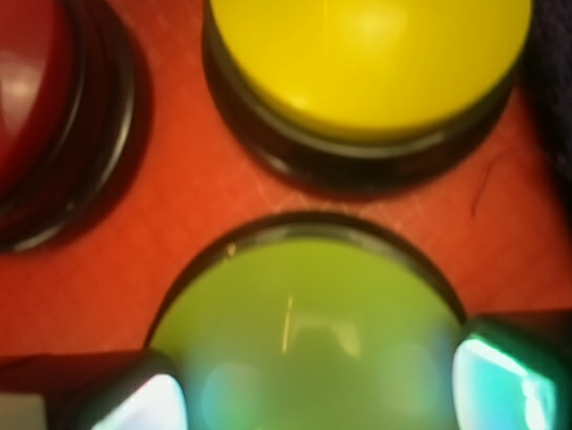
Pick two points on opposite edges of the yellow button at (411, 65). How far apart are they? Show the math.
Physical size ≈ 5.7 cm
Endpoints: (236, 65), (513, 65)
Size in the image = 513 − 236 = 277 px
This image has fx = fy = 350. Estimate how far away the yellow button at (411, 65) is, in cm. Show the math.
Distance from the camera = focal length × physical size / size in the image = 350 × 5.7 / 277 = 7.2 cm
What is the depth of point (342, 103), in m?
0.07
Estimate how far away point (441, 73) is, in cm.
6.7
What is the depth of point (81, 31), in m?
0.08
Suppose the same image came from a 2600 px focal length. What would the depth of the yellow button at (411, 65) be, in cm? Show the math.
Distance from the camera = focal length × physical size / size in the image = 2600 × 5.7 / 277 = 53.5 cm
